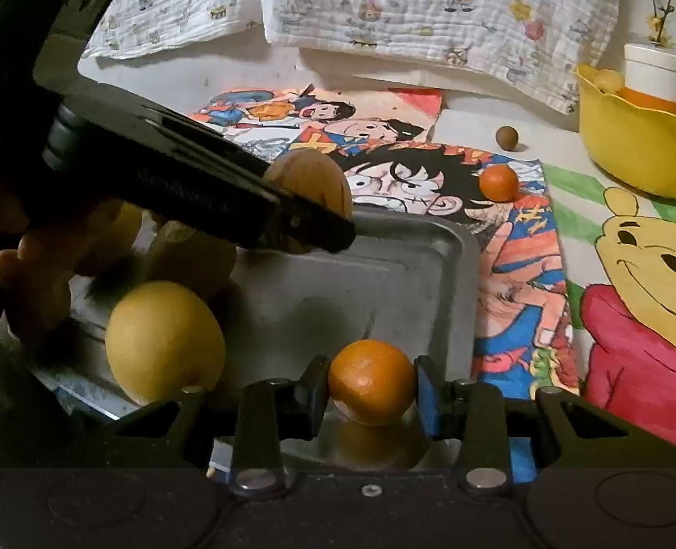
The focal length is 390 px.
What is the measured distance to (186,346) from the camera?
5.84 inches

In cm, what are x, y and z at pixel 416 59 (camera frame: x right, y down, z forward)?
(10.0, -28.6, 45.8)

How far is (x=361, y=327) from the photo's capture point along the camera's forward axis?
0.214 meters

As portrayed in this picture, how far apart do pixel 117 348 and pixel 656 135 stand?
427 mm

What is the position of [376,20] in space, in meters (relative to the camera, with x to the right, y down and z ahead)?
(0.044, -0.336, 0.440)

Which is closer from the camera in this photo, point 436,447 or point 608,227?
point 436,447

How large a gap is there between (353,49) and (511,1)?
0.219m

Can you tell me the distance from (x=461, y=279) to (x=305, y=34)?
41.6 cm

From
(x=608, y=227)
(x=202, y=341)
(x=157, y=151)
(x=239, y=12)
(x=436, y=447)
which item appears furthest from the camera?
(x=239, y=12)

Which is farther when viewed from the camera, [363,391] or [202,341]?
[202,341]

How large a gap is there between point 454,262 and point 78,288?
27.1cm

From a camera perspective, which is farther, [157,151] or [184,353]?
[184,353]

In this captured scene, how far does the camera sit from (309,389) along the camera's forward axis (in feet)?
0.344

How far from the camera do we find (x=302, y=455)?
6.01 inches

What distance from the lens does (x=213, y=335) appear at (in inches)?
6.37

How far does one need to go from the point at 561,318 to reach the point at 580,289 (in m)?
0.053

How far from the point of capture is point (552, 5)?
33.5 cm

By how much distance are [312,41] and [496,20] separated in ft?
0.790

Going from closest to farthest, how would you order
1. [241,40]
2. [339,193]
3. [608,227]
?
[339,193] < [608,227] < [241,40]

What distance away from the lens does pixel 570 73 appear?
383mm

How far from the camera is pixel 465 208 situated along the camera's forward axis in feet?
1.007

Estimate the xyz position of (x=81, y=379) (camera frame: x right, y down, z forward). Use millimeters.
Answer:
(-138, 55, 171)

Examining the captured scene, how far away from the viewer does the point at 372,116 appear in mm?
491
